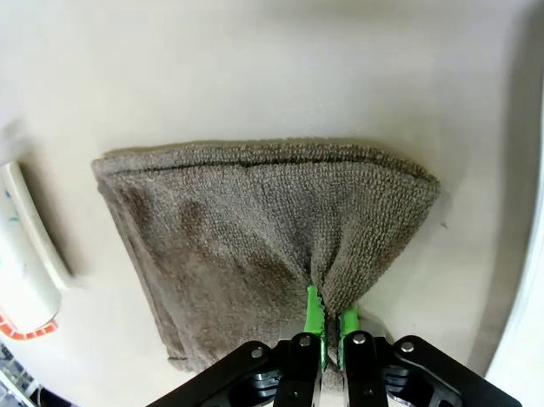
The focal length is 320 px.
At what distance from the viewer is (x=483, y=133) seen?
0.342ft

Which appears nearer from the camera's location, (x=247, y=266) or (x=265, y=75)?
(x=265, y=75)

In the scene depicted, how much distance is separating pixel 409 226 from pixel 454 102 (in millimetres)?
53

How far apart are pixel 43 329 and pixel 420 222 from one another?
0.238 m

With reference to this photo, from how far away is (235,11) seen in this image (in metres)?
0.108

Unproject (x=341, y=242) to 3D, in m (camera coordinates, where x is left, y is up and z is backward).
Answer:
(-0.029, -0.016, -0.128)

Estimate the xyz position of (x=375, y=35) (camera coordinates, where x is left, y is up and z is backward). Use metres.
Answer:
(-0.038, 0.062, -0.101)

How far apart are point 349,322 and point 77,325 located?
26.6 cm

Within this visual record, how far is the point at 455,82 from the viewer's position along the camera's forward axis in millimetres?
100

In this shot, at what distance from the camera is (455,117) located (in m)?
0.106

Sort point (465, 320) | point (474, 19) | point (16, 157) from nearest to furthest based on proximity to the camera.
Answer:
point (474, 19)
point (465, 320)
point (16, 157)

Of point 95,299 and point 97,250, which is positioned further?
point 95,299

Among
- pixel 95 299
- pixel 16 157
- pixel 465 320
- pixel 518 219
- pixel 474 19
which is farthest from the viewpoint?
pixel 95 299

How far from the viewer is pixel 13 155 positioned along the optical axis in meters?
0.175

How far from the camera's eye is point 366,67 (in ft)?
0.352

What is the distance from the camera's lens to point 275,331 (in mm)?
161

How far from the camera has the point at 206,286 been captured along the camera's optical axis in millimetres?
159

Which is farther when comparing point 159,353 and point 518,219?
point 159,353

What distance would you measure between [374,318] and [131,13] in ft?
0.639

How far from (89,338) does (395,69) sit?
1.066ft

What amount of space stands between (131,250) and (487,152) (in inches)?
7.10

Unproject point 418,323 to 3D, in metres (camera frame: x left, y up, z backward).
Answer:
(-0.080, -0.064, -0.151)

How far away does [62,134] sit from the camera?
0.509ft
